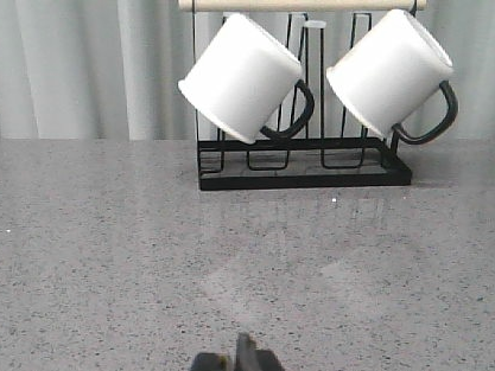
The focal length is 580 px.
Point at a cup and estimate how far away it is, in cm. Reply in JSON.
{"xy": [245, 74], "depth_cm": 52.0}
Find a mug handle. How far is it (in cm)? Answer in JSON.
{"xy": [452, 107], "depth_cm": 54.9}
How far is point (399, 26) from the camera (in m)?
0.526
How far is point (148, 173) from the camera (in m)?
0.654
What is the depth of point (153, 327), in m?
0.393
